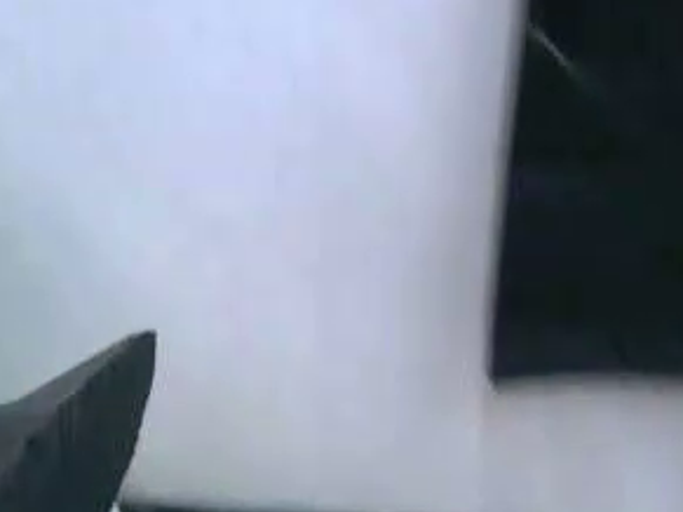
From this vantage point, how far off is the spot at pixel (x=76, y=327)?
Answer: 569 mm
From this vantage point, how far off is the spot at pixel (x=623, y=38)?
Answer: 406 mm
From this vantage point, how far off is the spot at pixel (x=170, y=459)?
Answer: 618 mm
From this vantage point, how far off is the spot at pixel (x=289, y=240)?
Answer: 518 mm
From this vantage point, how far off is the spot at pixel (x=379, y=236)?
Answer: 509 mm
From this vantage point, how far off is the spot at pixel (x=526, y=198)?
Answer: 447 mm
